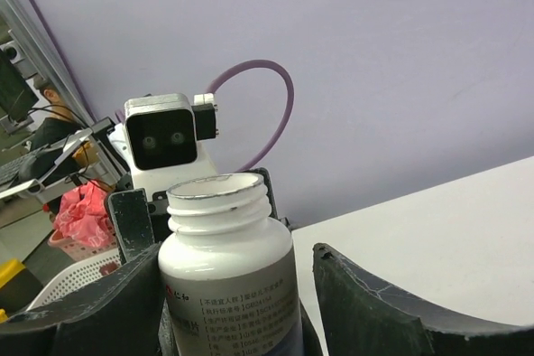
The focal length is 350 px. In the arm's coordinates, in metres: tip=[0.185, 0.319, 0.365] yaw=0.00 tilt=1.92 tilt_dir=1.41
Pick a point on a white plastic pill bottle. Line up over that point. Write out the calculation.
White plastic pill bottle: at (225, 258)
Spot straight below the gripper: (241, 250)
Error right in the picture ≈ 0.004 m
Error up in the picture ≈ -0.033 m
Picture right, in the arm's axes = (cos(yaw), sin(yaw)) = (cos(0.00), sin(0.00)) = (1.000, 0.000)
Picture up, in the arm's axes = (-sin(yaw), cos(yaw)) = (0.000, 1.000)
Move = error right · picture right + error up · picture up = 0.004 · (1.000, 0.000) + (-0.033) · (0.000, 1.000) = (0.004, -0.033) m
New position = tip + move = (0.185, 0.319) + (0.004, -0.033) = (0.189, 0.286) m
Length of the move = √(0.004² + (-0.033)²) = 0.033 m
Lined up already (within 0.02 m)? 0.033 ≥ 0.02, so no
